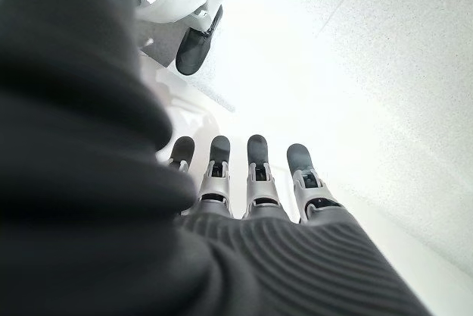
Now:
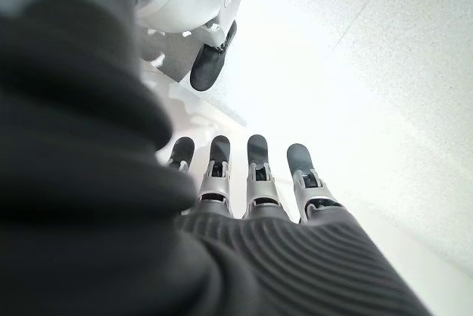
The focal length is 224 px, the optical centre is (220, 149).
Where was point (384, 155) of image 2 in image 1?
[360, 139]
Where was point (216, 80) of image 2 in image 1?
[203, 64]
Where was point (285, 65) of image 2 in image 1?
[270, 51]
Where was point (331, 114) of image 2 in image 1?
[313, 100]
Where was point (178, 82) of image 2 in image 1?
[164, 66]
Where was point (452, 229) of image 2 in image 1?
[419, 207]
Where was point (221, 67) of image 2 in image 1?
[207, 51]
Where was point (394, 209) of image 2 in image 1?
[367, 189]
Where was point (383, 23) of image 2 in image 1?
[364, 11]
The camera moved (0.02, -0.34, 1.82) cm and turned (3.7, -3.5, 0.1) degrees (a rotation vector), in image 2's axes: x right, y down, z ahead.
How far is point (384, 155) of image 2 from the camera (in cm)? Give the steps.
Match in image 1: (360, 139)
Lens distortion: small
Without the rotation = (360, 139) rotated by (-3.7, 3.5, -0.1) degrees = (380, 153)
Parallax in x = 380 - 384 = -4 px, too small to triangulate
Estimated depth: about 61.3 cm
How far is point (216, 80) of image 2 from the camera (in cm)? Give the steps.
Match in image 1: (203, 64)
Lens distortion: small
Without the rotation = (203, 64) rotated by (-3.7, 3.5, -0.1) degrees = (217, 80)
Parallax in x = 217 - 216 = 1 px, too small to triangulate
Estimated depth: about 60.0 cm
